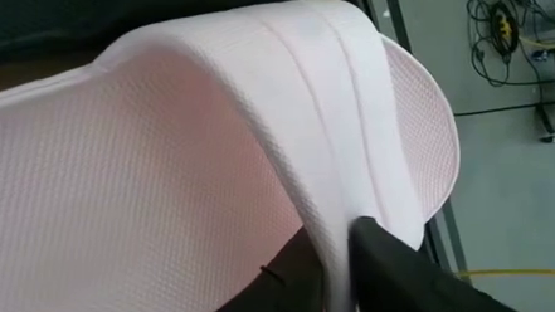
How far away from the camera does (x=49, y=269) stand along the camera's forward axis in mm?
119

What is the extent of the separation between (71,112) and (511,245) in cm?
255.6

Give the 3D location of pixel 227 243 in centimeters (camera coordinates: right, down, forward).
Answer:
(-1.7, 3.0, 14.1)

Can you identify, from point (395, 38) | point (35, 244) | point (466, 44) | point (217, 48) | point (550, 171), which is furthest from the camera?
point (550, 171)

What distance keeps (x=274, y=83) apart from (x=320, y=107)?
14mm

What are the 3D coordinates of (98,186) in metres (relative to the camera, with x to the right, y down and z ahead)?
(-0.053, 0.009, 0.124)

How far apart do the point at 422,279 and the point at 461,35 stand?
2188mm

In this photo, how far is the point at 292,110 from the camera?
95 millimetres

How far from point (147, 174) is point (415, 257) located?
88mm

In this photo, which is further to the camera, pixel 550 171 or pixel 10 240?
pixel 550 171

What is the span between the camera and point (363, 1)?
0.361m

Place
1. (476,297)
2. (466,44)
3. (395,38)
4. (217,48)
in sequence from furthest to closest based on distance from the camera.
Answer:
1. (466,44)
2. (395,38)
3. (217,48)
4. (476,297)

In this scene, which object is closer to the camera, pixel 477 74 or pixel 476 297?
pixel 476 297

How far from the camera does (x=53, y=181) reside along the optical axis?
11.8 cm

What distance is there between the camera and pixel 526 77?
2.285 metres

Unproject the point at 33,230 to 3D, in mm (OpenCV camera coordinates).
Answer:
(-68, 21, 116)

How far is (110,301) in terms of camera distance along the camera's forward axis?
0.126 m

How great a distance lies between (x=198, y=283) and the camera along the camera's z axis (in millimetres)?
137

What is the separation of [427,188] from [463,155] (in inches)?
78.62

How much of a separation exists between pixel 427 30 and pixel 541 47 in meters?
0.925

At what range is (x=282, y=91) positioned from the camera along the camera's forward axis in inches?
3.80

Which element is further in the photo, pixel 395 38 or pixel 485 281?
pixel 485 281

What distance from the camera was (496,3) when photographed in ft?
7.013
